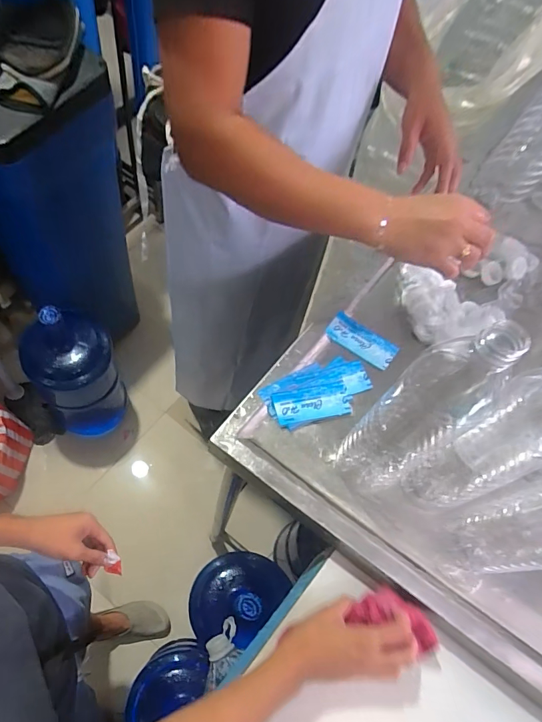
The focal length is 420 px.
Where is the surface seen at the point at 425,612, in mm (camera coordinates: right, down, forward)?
(182, 303, 465)

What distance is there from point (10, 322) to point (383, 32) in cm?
147.2

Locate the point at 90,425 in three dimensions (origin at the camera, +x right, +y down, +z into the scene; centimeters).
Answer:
(-65.1, 24.4, 139.8)

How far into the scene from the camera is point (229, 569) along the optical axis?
90.0cm

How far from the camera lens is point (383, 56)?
2.392 ft

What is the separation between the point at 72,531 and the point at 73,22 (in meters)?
0.984

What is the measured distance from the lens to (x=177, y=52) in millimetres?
536

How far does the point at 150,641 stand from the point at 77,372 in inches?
33.24

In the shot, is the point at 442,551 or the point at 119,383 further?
the point at 119,383

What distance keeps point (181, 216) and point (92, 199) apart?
524 millimetres

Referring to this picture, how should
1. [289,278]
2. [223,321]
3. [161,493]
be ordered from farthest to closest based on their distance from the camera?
[161,493], [223,321], [289,278]

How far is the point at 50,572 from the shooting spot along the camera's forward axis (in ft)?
1.846

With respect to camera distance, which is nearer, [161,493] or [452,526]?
[452,526]

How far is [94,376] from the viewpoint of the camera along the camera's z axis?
1.143 metres

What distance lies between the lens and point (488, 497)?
51.9 cm

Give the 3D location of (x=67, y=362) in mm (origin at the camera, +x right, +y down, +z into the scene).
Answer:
(-561, 21, 1104)

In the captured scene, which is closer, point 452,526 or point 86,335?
point 452,526

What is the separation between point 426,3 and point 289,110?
0.679 meters

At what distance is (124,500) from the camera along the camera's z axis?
4.287ft

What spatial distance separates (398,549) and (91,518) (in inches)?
15.63

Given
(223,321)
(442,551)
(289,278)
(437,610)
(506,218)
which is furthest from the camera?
(223,321)

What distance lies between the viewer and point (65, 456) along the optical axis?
4.403 feet

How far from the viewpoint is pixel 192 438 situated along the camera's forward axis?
56.19 inches
